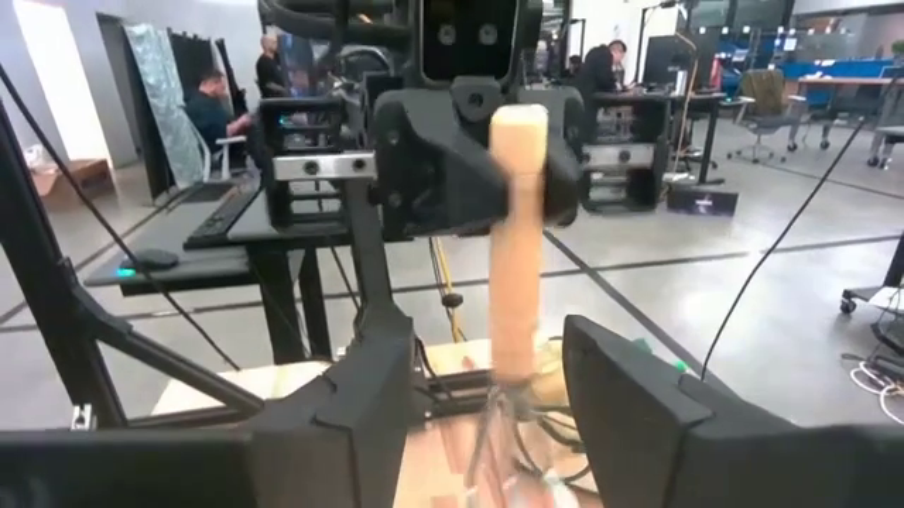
Which way and how far, horizontally and vertically, to line the fingers up with the pale wooden handle at <519, 120>?
A. 1.0 centimeters to the right; 4.6 centimeters down B. 1.0 centimeters to the right; 4.6 centimeters up
B. 1.0 centimeters to the right; 4.6 centimeters up
Along the gripper's forward direction, how far do the fingertips have left to the pale wooden handle at <519, 120>?
A. 4.5 centimeters B. 2.3 centimeters
A. 4.5 centimeters
